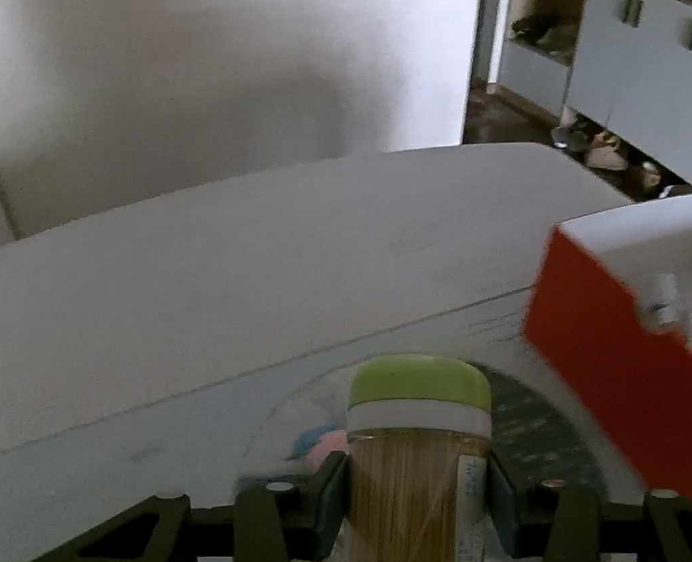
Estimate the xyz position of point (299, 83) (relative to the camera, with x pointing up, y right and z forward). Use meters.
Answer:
(0.475, -0.122, 1.143)

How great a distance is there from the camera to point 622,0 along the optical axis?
1791 millimetres

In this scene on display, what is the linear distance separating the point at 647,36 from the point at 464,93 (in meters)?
1.182

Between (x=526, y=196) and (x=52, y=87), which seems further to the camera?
(x=52, y=87)

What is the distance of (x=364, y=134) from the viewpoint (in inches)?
51.13

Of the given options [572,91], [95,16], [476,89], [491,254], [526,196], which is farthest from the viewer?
[476,89]

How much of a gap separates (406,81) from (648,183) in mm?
1400

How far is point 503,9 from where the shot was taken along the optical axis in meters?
2.529

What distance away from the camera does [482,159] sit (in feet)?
2.015

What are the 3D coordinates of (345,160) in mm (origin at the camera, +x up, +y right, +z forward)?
(147, -3, 605)

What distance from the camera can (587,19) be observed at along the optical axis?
2.018 metres

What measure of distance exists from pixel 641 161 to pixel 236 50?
1918 mm

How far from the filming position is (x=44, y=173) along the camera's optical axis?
100.6 cm

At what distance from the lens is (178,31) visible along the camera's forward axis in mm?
955

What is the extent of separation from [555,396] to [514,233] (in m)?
0.206

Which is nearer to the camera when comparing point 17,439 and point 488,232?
point 17,439

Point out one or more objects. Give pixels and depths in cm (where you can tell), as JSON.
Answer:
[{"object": "red box", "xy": [637, 363], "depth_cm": 26.9}, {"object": "clear toothpick jar", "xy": [418, 485]}]

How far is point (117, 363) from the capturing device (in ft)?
1.201
